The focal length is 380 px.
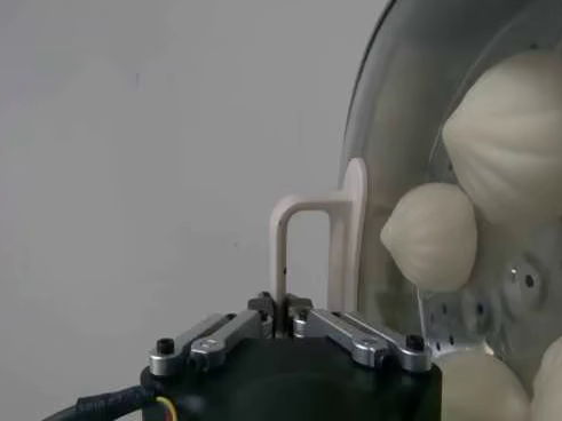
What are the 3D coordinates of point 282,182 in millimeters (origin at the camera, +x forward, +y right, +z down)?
(528, 1, -39)

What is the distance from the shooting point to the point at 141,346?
0.556 metres

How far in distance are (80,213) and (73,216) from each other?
0.44 inches

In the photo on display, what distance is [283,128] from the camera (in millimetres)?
511

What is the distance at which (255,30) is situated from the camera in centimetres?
47.3

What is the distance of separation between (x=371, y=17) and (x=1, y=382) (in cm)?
74.7

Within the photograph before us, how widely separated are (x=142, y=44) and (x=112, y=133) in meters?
0.119

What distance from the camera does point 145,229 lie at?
515mm

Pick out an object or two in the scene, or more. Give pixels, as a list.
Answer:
- round glass lid [364, 149]

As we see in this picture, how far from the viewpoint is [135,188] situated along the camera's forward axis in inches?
19.74

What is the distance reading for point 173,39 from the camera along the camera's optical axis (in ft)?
1.528

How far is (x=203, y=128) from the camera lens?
493 millimetres

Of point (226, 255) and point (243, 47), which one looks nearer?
point (243, 47)

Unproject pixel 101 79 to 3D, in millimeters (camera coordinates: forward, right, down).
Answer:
(468, -230, -167)

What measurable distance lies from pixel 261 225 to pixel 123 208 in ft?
0.634

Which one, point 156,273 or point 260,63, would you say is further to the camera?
point 156,273

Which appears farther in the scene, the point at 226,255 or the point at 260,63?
the point at 226,255

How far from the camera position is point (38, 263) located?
51.3 cm
